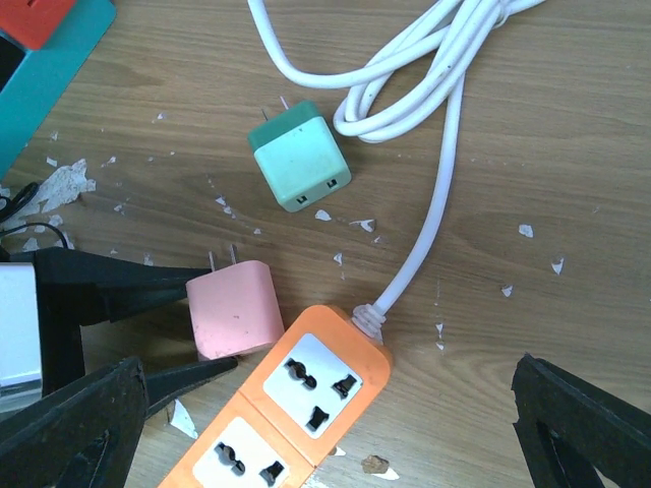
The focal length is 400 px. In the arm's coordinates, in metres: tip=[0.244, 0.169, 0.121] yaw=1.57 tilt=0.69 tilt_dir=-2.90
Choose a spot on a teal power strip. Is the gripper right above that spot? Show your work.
Teal power strip: at (44, 73)
Spot straight below the gripper: (366, 358)
Error right in the picture ≈ -0.206 m
Error up in the picture ≈ 0.179 m
Picture right, in the arm's axes = (cos(yaw), sin(yaw)) = (cos(1.57), sin(1.57)) = (0.001, 1.000)
Picture up, in the arm's axes = (-sin(yaw), cos(yaw)) = (-1.000, 0.001)
Move = error right × picture right + error up × picture up = -0.206 × (0.001, 1.000) + 0.179 × (-1.000, 0.001) = (-0.179, -0.206) m
New position = tip + move = (0.244, 0.169) + (-0.179, -0.206) = (0.065, -0.037) m
Length of the move = √((-0.179)² + (-0.206)²) = 0.273 m
Lined up (within 0.02 m)? 0.273 ≥ 0.02, so no
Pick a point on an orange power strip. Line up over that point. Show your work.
Orange power strip: at (315, 383)
Spot straight below the gripper: (366, 358)
Error right in the picture ≈ -0.023 m
Error up in the picture ≈ -0.010 m
Picture right, in the arm's axes = (cos(yaw), sin(yaw)) = (cos(1.57), sin(1.57)) = (0.001, 1.000)
Picture up, in the arm's axes = (-sin(yaw), cos(yaw)) = (-1.000, 0.001)
Move = error right × picture right + error up × picture up = -0.023 × (0.001, 1.000) + (-0.010) × (-1.000, 0.001) = (0.010, -0.023) m
New position = tip + move = (0.244, 0.169) + (0.010, -0.023) = (0.254, 0.146) m
Length of the move = √(0.010² + (-0.023)²) = 0.025 m
Lined up before moving (within 0.02 m)? 0.025 ≥ 0.02, so no
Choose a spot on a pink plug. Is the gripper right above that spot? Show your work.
Pink plug: at (234, 302)
Spot straight below the gripper: (366, 358)
Error right in the picture ≈ -0.063 m
Error up in the picture ≈ 0.027 m
Picture right, in the arm's axes = (cos(yaw), sin(yaw)) = (cos(1.57), sin(1.57)) = (0.001, 1.000)
Picture up, in the arm's axes = (-sin(yaw), cos(yaw)) = (-1.000, 0.001)
Move = error right × picture right + error up × picture up = -0.063 × (0.001, 1.000) + 0.027 × (-1.000, 0.001) = (-0.027, -0.063) m
New position = tip + move = (0.244, 0.169) + (-0.027, -0.063) = (0.217, 0.106) m
Length of the move = √((-0.027)² + (-0.063)²) = 0.069 m
Lined up (within 0.02 m)? 0.069 ≥ 0.02, so no
